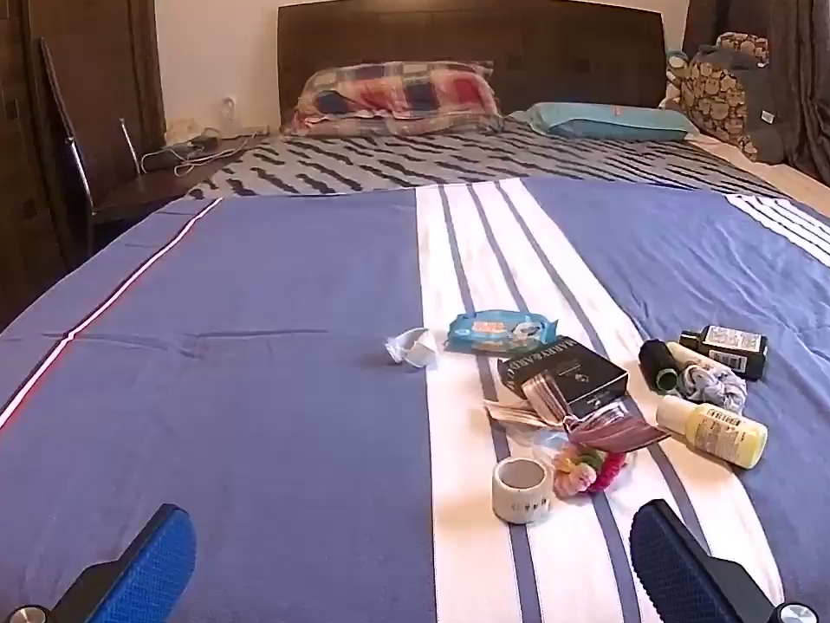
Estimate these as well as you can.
Q: If the blue wipes packet at pixel x=496, y=330 is towed to the right on screen, is it being pulled toward the pale yellow bottle at pixel x=713, y=432?
A: Yes.
Q: Switching sharp focus from the blue wipes packet at pixel x=496, y=330 to the pale yellow bottle at pixel x=713, y=432, should the focus distance move nearer or farther?
A: Nearer.
Q: From the camera's perspective, is 'to the right of the pale yellow bottle at pixel x=713, y=432' a wrong description of where the blue wipes packet at pixel x=496, y=330 is?
A: Yes.
